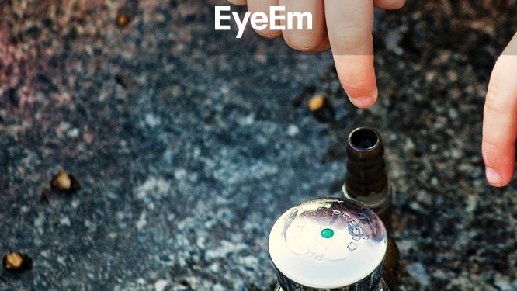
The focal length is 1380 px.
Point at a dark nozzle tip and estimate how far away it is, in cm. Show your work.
Position in the image: (365, 162)
Opposite edges: (364, 126), (376, 210)
Size in pixels = √((376 − 364)² + (210 − 126)²) = 85 px
Actual size ≈ 3.6 cm
Depth = focal length × actual size ÷ size in pixels = 1380 × 3.6 ÷ 85 = 58.4 cm
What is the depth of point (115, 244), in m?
0.639
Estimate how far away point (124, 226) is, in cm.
64.7
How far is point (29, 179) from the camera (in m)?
0.655
